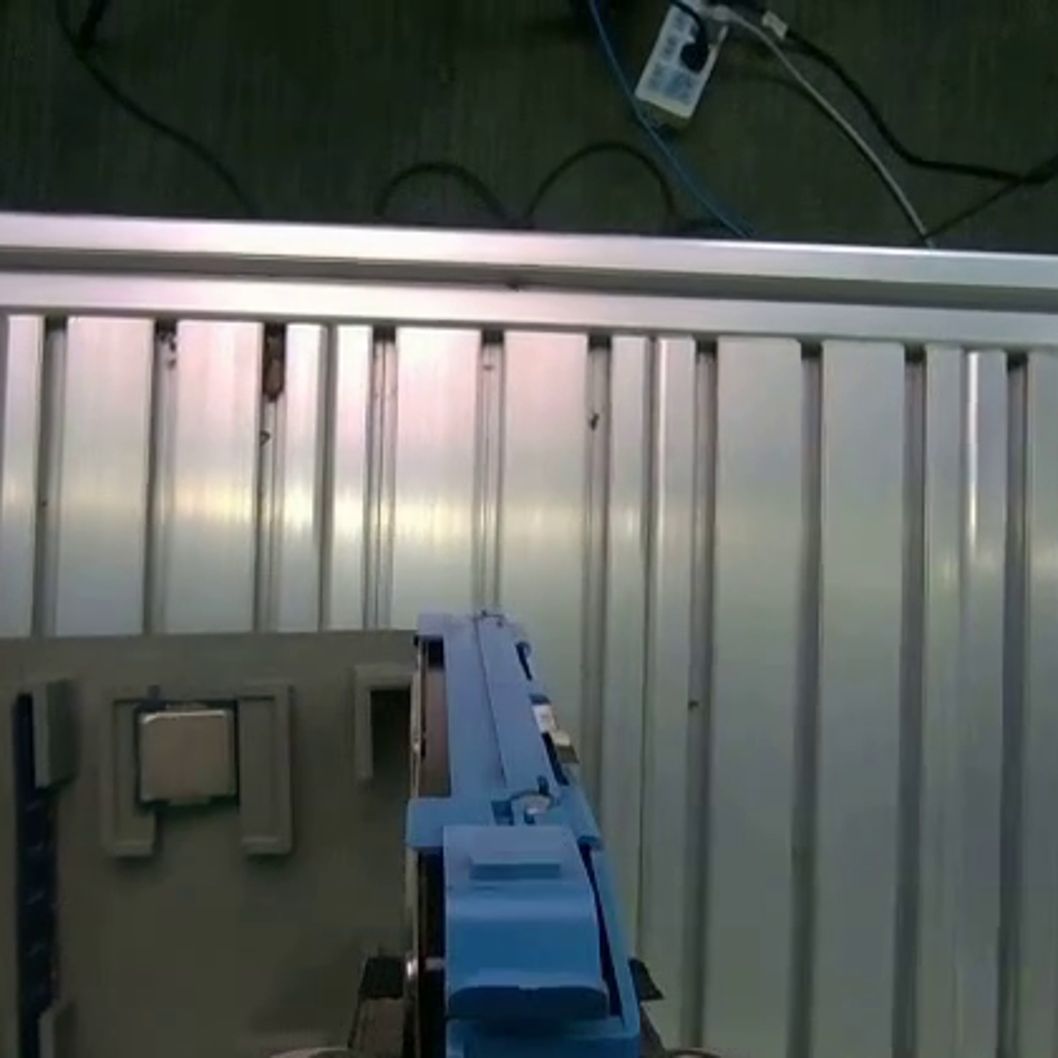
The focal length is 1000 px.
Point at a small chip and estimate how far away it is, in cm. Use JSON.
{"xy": [182, 751], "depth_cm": 34.4}
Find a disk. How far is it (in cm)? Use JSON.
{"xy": [502, 860], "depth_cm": 12.3}
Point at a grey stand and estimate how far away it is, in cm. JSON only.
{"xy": [139, 958], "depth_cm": 35.0}
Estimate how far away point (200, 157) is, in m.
1.216
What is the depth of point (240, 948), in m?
0.351
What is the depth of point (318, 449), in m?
0.366
